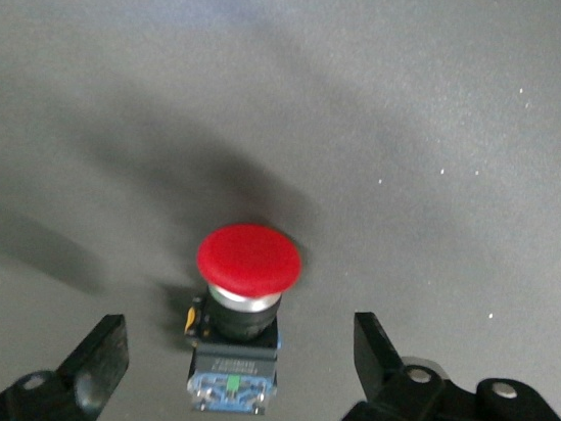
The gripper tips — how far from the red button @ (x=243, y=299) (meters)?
0.031
